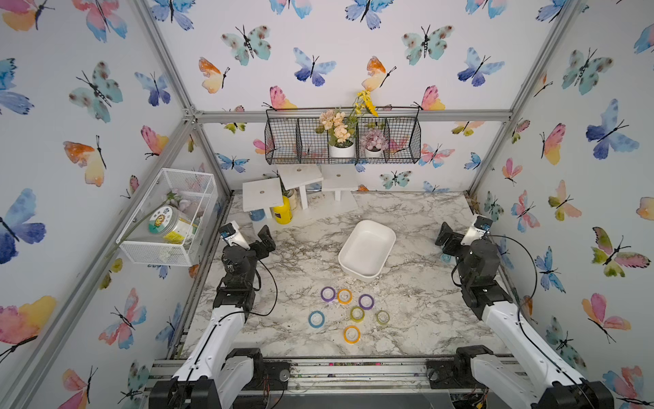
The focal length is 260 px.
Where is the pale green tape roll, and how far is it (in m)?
(383, 316), 0.864 m
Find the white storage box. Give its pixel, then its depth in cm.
(366, 253), 102.4 cm
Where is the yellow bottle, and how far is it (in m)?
(282, 214), 1.040 m
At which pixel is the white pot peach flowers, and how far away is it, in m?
(340, 127), 0.822 m
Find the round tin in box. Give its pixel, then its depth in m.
(165, 220), 0.642 m
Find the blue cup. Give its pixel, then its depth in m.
(258, 215), 1.077 m
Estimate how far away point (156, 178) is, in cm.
71.9
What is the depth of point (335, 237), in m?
1.077
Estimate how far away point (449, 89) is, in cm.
90.2
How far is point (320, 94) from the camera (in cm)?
89.5
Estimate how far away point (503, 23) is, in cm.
75.8
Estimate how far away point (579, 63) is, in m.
0.706
